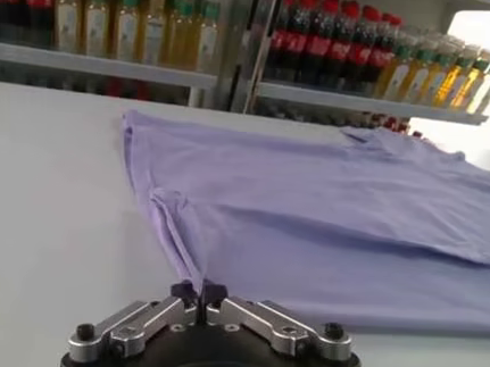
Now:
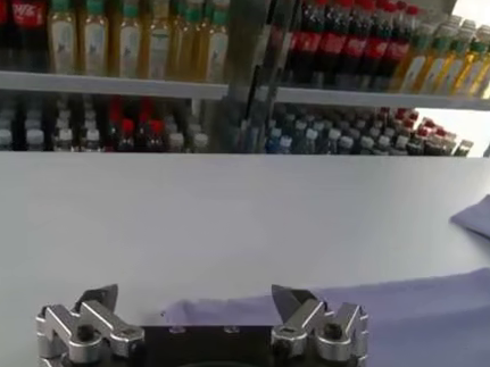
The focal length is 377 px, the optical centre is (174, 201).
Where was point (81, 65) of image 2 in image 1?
[83, 46]
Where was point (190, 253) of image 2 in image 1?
[113, 158]
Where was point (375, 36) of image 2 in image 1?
[359, 43]
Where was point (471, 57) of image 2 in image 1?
[455, 71]
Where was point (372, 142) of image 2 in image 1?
hidden
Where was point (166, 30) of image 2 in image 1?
[161, 20]
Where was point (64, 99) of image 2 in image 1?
[69, 80]
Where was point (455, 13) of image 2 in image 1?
[449, 33]
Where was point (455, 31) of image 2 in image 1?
[439, 44]
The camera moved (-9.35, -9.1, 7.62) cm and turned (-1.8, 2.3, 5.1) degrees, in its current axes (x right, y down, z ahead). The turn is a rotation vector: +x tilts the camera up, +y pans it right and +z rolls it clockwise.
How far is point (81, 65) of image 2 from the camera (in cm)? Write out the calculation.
Same point in image 1: (83, 46)
Lens distortion: small
Corrected for the turn = (83, 46) rotated by (1.8, -2.3, -5.1) degrees = (51, 40)
Parallax in x = 51 − 81 = -30 px
Pixels from centre = 51 − 174 = -123 px
Depth = (focal length × move right − pixels from centre × move ahead) ÷ parallax = (377 × (-9.35) − (-123) × 7.62) ÷ (-30) = (-3524.95 − (-937.26)) ÷ (-30) = -2587.69 ÷ (-30) = 86.3 cm
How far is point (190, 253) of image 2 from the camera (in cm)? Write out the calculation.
Same point in image 1: (113, 158)
Lens distortion: small
Corrected for the turn = (113, 158) rotated by (1.8, -2.3, -5.1) degrees = (93, 152)
Parallax in y = 152 − 253 = -101 px
Pixels from centre = 152 − 201 = -49 px
Depth = (focal length × move down − pixels from centre × move ahead) ÷ parallax = (377 × (-9.1) − (-49) × 7.62) ÷ (-101) = (-3430.7 − (-373.38)) ÷ (-101) = -3057.32 ÷ (-101) = 30.3 cm
